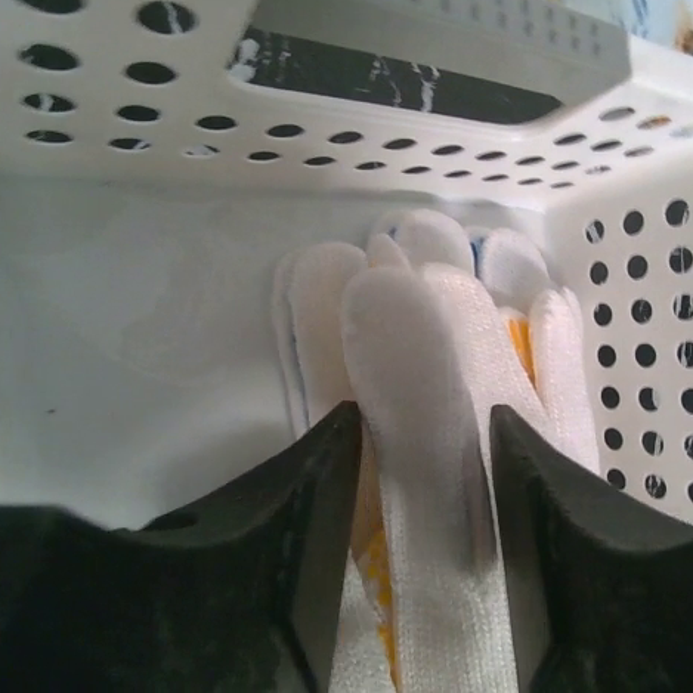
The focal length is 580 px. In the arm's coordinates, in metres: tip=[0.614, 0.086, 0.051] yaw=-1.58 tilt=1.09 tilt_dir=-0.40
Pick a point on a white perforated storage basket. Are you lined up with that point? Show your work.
White perforated storage basket: at (124, 390)
Where the gripper would land if lowered straight down: (424, 416)
Error right in the image ≈ -0.066 m
Error up in the image ≈ 0.006 m
Image right, in the arm's axes = (cos(yaw), sin(yaw)) = (cos(-1.58), sin(-1.58)) = (-0.009, -1.000)
Image up, in the arm's axes = (-sin(yaw), cos(yaw)) = (1.000, -0.009)
Move = error right * image right + error up * image up = -0.066 * (-0.009, -1.000) + 0.006 * (1.000, -0.009) = (0.007, 0.066) m
Goal = tip + move = (0.614, 0.086) + (0.007, 0.066) = (0.621, 0.152) m
Distance to move = sqrt(0.007^2 + 0.066^2) = 0.066 m
Lined up (within 0.02 m)? 0.066 >= 0.02, so no
